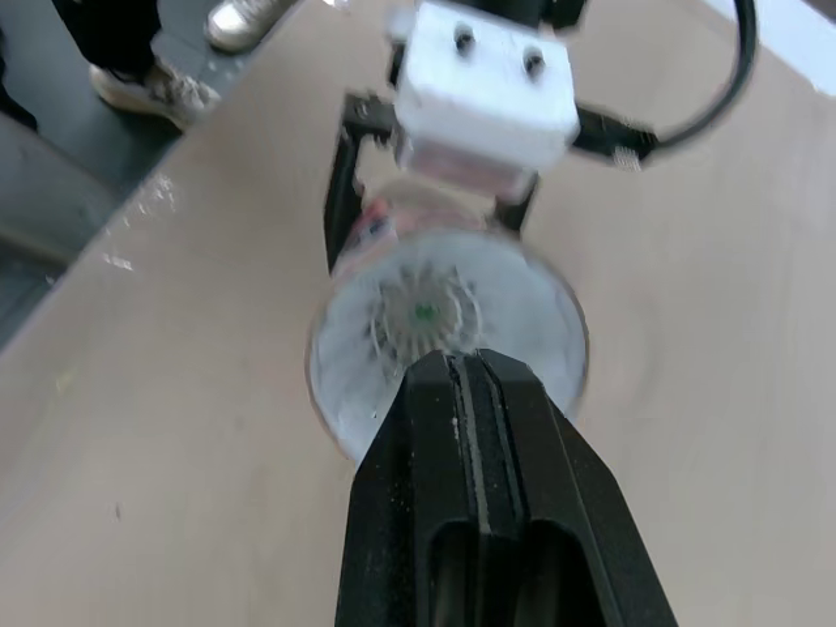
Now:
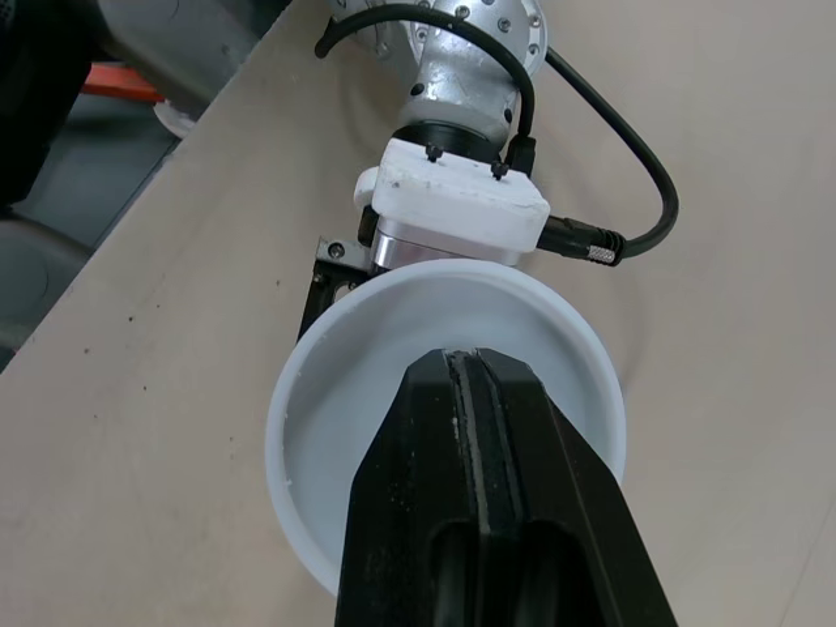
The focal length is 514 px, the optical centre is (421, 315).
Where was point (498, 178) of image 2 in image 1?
moved
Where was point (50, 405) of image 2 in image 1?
out of view
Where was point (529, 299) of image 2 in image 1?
moved
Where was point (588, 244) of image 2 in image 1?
moved
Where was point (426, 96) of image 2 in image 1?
moved
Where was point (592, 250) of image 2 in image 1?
moved
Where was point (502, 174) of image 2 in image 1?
moved
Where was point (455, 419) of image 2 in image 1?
on the gripper
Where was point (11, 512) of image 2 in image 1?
out of view
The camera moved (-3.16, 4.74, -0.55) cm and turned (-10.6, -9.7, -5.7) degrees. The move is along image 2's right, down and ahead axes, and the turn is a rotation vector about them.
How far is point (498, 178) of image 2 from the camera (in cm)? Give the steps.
In image 1: it moved, so can't triangulate
Depth ≈ 14.9 cm
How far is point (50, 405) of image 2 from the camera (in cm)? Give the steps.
In image 1: out of view, so can't triangulate
Depth ≈ 21.6 cm
